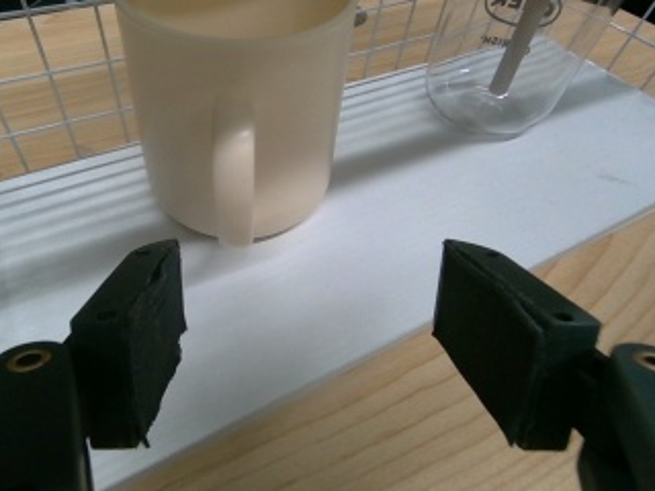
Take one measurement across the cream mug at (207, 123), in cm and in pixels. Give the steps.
Real size ≈ 7.3 cm
Edge pixels: (138, 123), (336, 123)
Size in the image = 336 - 138 = 198 px
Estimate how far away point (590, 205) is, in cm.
21.9
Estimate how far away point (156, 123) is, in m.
0.155
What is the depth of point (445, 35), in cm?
22.9
